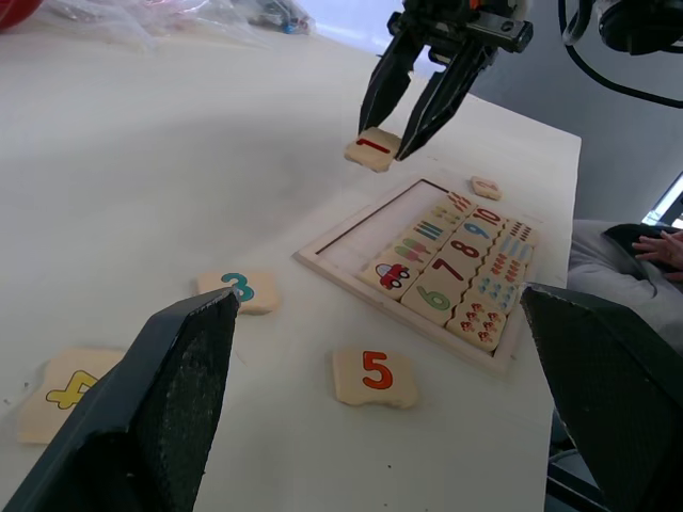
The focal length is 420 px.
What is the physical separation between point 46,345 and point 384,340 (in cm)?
14.3

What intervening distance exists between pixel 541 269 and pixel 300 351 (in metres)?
0.212

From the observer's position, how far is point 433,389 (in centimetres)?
19.2

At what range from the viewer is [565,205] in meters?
0.450

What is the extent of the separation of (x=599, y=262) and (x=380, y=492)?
1.031 metres

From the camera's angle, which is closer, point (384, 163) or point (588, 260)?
point (384, 163)

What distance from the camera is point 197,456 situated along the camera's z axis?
74 mm

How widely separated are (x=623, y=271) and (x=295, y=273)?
98.7 cm

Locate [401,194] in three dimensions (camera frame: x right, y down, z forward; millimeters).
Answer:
(49, -53, 353)

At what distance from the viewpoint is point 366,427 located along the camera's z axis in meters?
0.167

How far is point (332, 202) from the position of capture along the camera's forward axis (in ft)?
1.016

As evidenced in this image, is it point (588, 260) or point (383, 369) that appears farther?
point (588, 260)

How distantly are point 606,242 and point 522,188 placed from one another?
725 millimetres

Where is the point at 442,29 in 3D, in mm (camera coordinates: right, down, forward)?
(55, -127, 232)

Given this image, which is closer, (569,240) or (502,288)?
(502,288)

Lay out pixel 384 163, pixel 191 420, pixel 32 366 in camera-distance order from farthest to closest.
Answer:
pixel 384 163 > pixel 32 366 > pixel 191 420

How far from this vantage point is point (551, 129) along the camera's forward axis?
754 mm

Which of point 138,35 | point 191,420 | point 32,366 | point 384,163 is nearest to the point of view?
point 191,420

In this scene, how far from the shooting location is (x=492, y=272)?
282 mm

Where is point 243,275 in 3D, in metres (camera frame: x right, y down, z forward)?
(-0.051, 0.009, 0.214)

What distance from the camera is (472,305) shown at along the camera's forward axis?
245 mm

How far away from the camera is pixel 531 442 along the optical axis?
0.604 ft

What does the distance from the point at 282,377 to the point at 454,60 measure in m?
0.192
